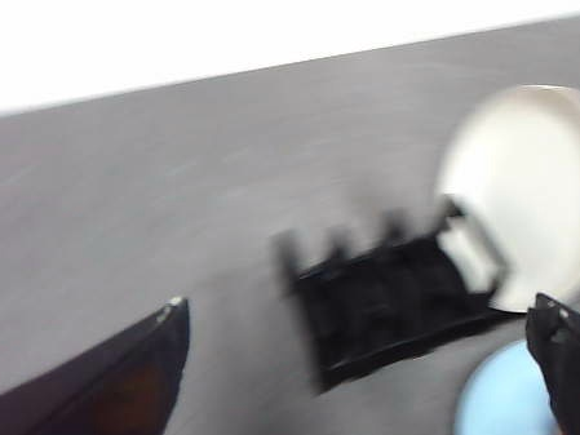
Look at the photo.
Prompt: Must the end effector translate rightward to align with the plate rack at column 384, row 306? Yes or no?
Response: Yes

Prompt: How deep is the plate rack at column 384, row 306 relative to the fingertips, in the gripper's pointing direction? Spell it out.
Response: Thirty-five centimetres

